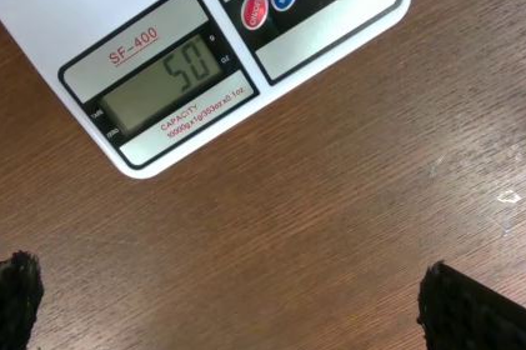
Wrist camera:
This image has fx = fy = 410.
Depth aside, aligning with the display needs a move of 2.2 cm to the left and 2.3 cm up.
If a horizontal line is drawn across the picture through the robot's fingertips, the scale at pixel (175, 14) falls above it.
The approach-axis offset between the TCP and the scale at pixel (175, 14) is 10.1 cm.
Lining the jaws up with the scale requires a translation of 2.5 cm to the left and 4.5 cm up.
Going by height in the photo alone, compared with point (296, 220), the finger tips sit lower.
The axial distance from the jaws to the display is 9.9 cm.
